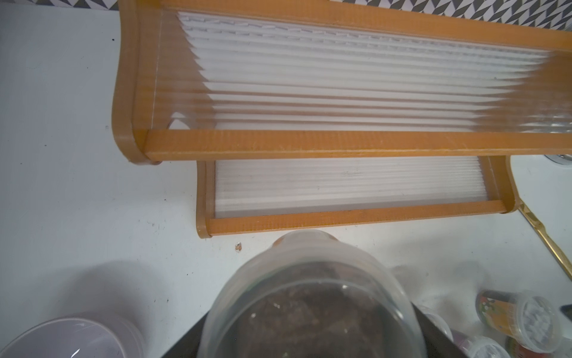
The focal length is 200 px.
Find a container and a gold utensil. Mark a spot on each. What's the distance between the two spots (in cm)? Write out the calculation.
Container: pixel (521, 315), depth: about 26.2 cm
Gold utensil: pixel (535, 223), depth: about 36.8 cm
Offset across the image: about 17.2 cm
Depth offset = 36.8 - 26.2 = 10.6 cm
Total distance = sqrt(offset across the image^2 + depth offset^2) = sqrt(17.2^2 + 10.6^2) = 20.2 cm
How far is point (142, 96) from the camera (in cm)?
13.5
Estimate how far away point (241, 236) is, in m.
0.284
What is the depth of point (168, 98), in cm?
15.3
